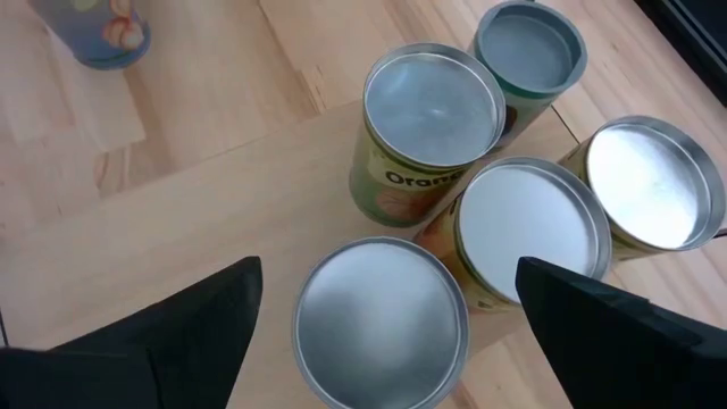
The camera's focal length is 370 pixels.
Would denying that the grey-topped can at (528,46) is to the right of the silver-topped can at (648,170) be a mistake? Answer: No.
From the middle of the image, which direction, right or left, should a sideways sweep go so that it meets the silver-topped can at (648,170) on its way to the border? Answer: Right.
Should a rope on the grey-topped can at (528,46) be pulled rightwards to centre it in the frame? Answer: No.
